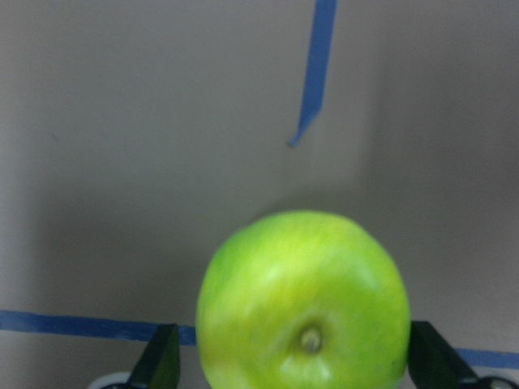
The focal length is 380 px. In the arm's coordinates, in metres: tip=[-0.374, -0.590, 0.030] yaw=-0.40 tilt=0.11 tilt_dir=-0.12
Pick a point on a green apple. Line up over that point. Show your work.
Green apple: pixel (303, 307)
Spot straight below the gripper: (290, 330)
Error right in the image ≈ 0.000 m
Error up in the image ≈ 0.021 m
Image right, in the arm's axes = (cos(yaw), sin(yaw)) = (cos(-0.40), sin(-0.40)) = (0.921, -0.389)
Image up, in the arm's axes = (-sin(yaw), cos(yaw)) = (0.389, 0.921)
Move = error right × image right + error up × image up = 0.000 × (0.921, -0.389) + 0.021 × (0.389, 0.921) = (0.008, 0.019) m
Target = tip + move = (-0.374, -0.590) + (0.008, 0.019) = (-0.366, -0.571) m
Length of the move = √(0.008² + 0.019²) = 0.021 m
Lined up before moving (within 0.02 m)? 0.021 ≥ 0.02, so no
